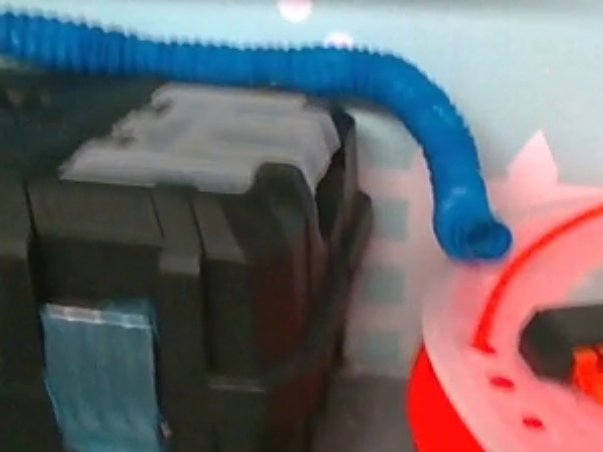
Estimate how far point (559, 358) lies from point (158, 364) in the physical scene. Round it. Around 16 cm, point to point.
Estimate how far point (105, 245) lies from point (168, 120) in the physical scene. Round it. Around 9 cm, point to point.
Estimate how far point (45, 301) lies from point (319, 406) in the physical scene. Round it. Around 18 cm, point to point.
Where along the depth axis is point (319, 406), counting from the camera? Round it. About 44 cm.
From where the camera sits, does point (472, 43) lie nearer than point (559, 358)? No.
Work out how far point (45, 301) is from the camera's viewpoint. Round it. Estimated at 32 cm.
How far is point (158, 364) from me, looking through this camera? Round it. I'd estimate 32 cm.
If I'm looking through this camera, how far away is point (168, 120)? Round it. Point (168, 120) sits about 37 cm away.
